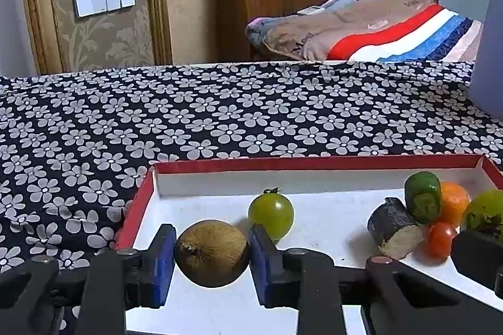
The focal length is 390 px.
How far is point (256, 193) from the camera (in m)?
0.327
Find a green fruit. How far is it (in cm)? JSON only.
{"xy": [498, 213], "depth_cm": 11.6}
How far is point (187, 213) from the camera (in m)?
0.313
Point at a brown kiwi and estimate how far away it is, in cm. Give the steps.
Position in the image: (210, 252)
Edges: (187, 277), (237, 228)
Size in the image = sqrt((237 - 187)**2 + (277 - 228)**2) = 70 px
Real size ~ 2.6 cm
Distance = focal length * real size / size in the image = 390 * 2.6 / 70 = 14.5 cm
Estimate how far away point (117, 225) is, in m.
0.302
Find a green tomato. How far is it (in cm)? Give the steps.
Position in the image: (270, 208)
Edges: (255, 197), (289, 229)
Size in the image = sqrt((289 - 255)**2 + (229 - 197)**2) = 47 px
Real size ~ 3.5 cm
Distance = focal length * real size / size in the image = 390 * 3.5 / 47 = 29.0 cm
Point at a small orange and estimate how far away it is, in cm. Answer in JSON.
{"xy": [453, 194], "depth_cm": 25.9}
